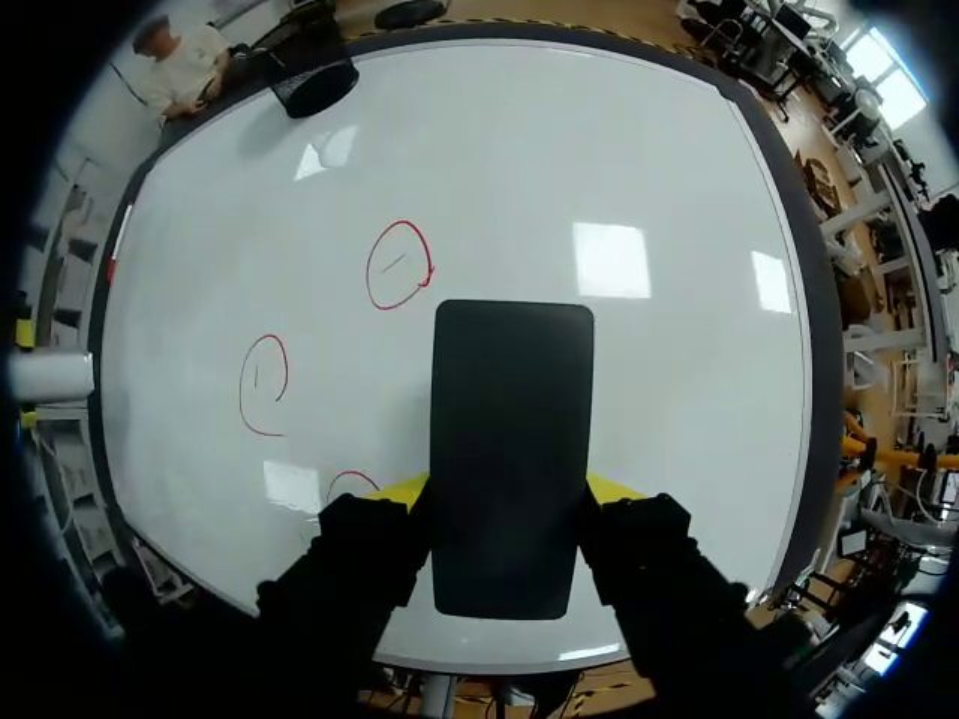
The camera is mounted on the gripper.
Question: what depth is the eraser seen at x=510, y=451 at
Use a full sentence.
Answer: The camera is separated from the eraser seen at x=510, y=451 by 9.3 cm.

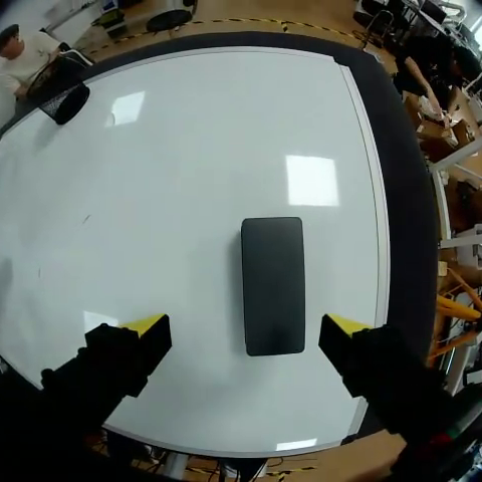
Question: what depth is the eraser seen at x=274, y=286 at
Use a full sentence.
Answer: The camera is separated from the eraser seen at x=274, y=286 by 15.3 cm.

